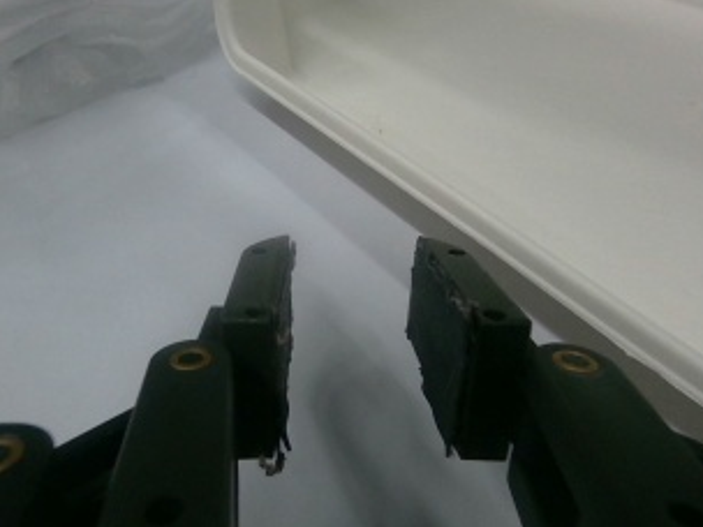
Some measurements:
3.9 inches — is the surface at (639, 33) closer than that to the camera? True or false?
false
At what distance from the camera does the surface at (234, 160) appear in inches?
about 6.9 inches
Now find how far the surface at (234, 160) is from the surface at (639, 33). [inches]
about 6.7 inches
